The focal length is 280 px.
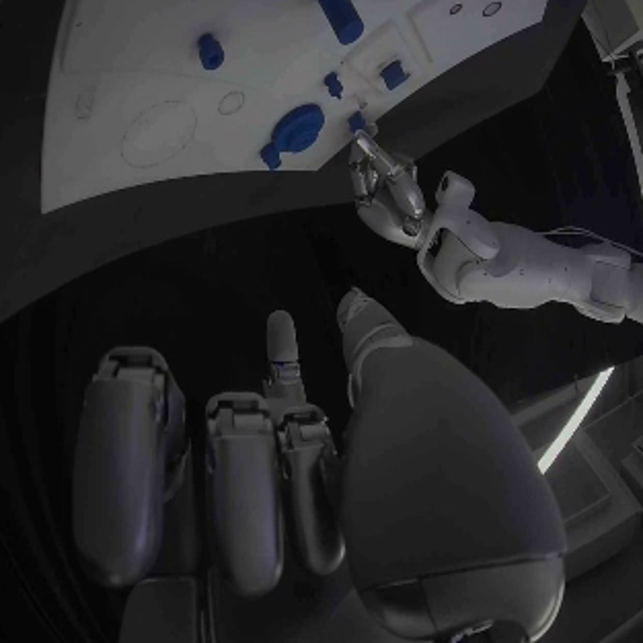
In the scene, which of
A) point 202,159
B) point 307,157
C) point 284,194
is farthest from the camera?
point 284,194

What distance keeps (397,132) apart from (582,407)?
168.9 centimetres

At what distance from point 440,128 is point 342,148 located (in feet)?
1.019

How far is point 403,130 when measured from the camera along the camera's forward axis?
481 mm

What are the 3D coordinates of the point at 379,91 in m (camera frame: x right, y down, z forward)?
(0.063, -0.226, 0.293)

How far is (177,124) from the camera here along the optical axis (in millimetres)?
187

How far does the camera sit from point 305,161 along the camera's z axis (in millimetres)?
394

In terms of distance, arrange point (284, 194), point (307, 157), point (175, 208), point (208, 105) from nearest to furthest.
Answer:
1. point (208, 105)
2. point (175, 208)
3. point (307, 157)
4. point (284, 194)

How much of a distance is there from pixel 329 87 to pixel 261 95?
0.221 ft

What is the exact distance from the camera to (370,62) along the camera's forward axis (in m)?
0.229

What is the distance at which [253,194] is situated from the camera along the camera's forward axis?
0.413m

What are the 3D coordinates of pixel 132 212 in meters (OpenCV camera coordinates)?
(-0.199, -0.097, 0.250)

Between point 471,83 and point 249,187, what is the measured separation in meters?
0.386

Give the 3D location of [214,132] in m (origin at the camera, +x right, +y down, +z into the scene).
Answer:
(-0.098, -0.139, 0.225)

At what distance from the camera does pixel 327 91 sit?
25.9cm

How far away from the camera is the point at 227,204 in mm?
385

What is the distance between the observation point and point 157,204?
0.885 feet

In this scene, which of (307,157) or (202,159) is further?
(307,157)

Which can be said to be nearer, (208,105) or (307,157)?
(208,105)

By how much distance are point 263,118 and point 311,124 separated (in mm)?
54

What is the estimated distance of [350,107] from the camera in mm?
312

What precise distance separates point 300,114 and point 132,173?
16.7 cm

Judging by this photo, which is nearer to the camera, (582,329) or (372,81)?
(372,81)
